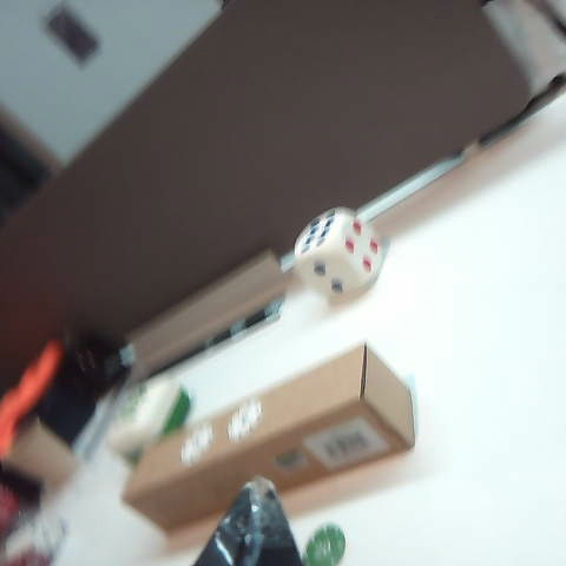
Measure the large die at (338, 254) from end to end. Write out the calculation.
Actual size: about 10.7 cm
Edge pixels: (313, 289), (365, 220)
Apparent size = sqrt((365 - 313)^2 + (289 - 220)^2) = 86 px
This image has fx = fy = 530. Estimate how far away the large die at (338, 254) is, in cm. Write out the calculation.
Depth = focal length * actual size / apparent size = 530 * 10.7 / 86 = 65.9 cm
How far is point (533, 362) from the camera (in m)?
0.40
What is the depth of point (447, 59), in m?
0.65
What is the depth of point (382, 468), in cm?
42.4
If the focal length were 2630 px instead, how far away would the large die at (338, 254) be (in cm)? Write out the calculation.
Depth = focal length * actual size / apparent size = 2630 * 10.7 / 86 = 327.2 cm
